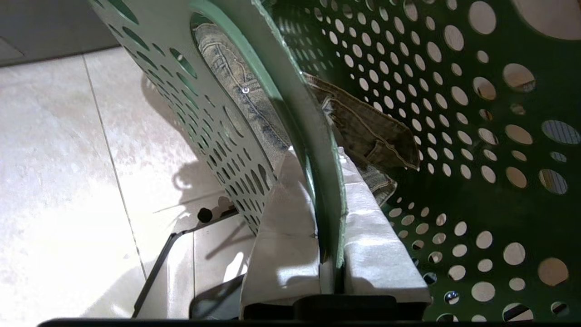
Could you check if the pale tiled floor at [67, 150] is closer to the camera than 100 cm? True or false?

true

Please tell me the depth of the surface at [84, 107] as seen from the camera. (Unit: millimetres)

The surface at [84, 107] sits about 640 mm away.

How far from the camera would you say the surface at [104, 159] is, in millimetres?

Roughly 638 mm from the viewpoint.

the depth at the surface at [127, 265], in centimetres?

Somewhere near 61 cm.

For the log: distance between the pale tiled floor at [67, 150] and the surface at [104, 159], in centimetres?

Roughly 7 cm.

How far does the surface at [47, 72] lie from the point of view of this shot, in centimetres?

63 cm.

